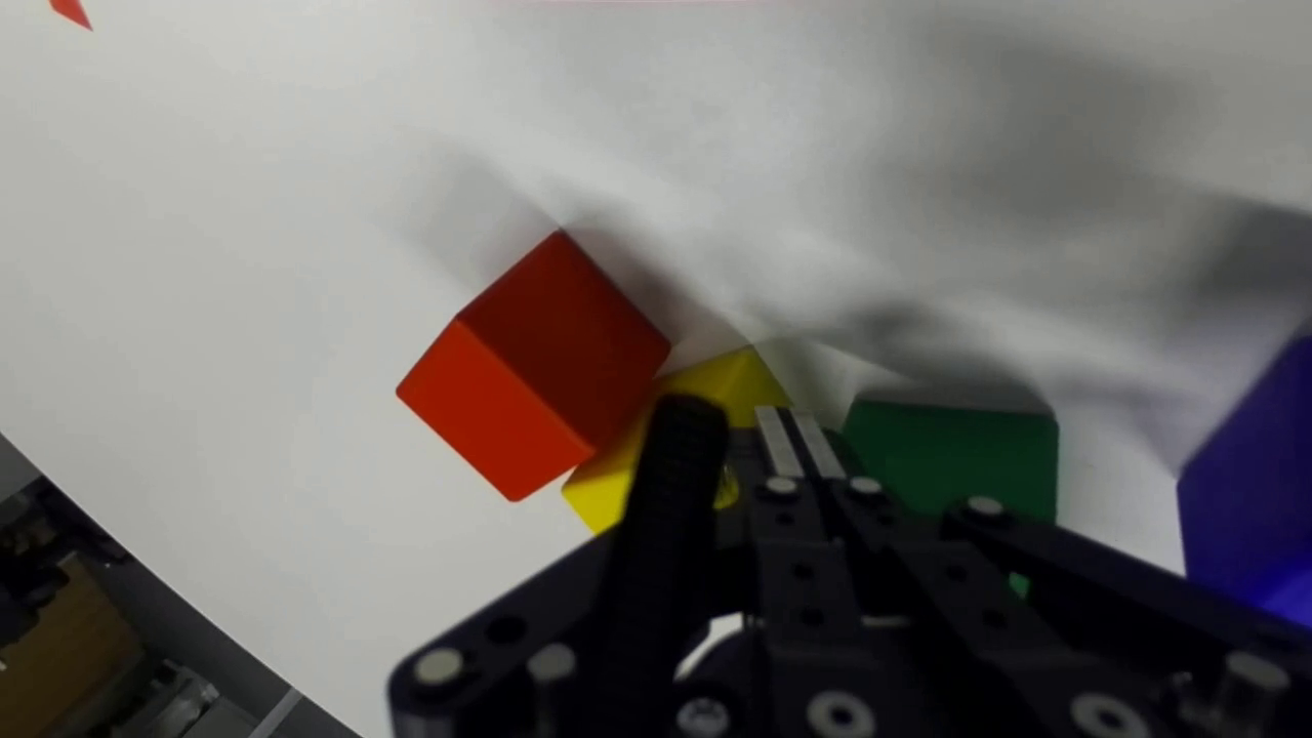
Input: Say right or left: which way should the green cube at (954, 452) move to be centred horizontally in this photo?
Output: left
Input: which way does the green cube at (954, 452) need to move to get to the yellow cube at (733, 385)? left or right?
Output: left
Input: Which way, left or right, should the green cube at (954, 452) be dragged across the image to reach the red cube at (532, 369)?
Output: left
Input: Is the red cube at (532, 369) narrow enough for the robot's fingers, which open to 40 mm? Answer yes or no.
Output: no
